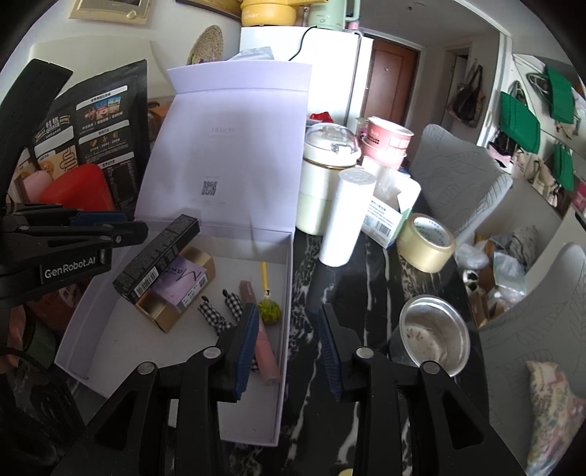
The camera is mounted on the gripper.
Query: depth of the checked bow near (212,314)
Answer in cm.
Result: 21.0 centimeters
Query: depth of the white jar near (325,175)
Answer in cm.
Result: 27.3 centimeters
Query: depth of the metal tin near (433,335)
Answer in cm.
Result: 22.4 centimeters
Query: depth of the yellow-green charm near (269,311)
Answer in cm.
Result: 21.8 centimeters
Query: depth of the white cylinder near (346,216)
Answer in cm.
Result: 25.5 centimeters
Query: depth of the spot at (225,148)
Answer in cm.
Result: 26.7 centimeters
